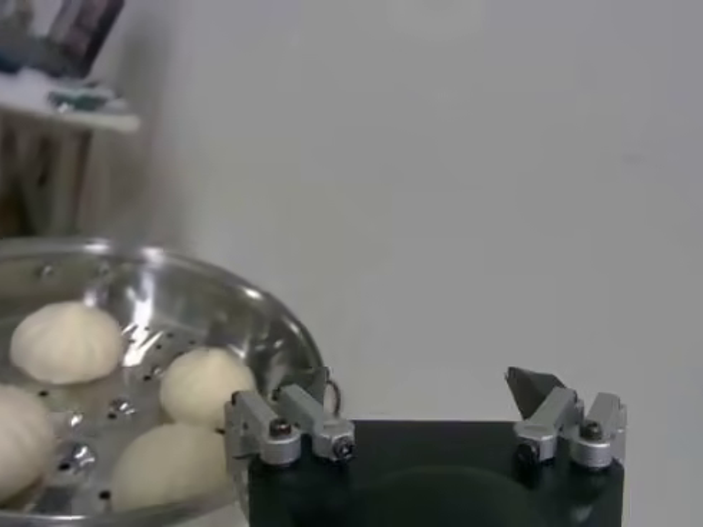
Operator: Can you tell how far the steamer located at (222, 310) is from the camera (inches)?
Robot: I'd estimate 18.1 in.
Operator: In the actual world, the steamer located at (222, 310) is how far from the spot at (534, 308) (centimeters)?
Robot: About 29.0 cm, straight-line.
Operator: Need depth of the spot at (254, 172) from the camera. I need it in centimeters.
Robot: It's 84.0 cm away.
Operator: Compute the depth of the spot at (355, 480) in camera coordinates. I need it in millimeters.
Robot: Around 131 mm.
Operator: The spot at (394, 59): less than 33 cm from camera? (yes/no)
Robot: no
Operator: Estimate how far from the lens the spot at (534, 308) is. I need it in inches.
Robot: Maybe 16.5 in.
